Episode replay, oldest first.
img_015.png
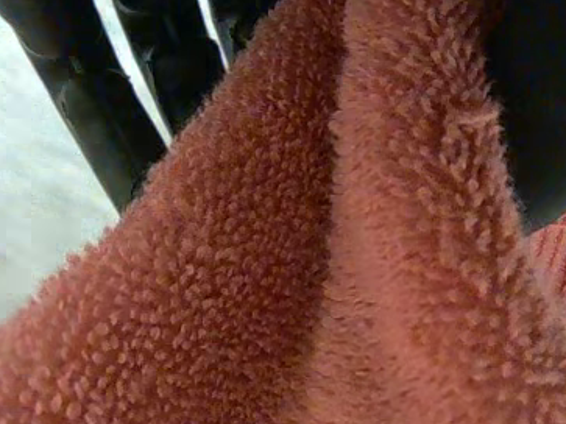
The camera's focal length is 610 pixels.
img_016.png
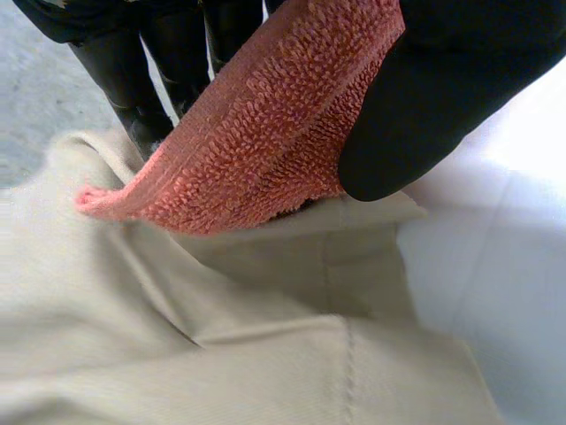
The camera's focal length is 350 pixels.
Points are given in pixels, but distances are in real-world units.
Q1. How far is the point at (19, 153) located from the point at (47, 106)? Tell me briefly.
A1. Looks like 0.078 m.

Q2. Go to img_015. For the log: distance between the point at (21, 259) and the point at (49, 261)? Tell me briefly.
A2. Straight line: 0.025 m.

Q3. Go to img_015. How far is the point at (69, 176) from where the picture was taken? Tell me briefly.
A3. Looks like 0.649 m.

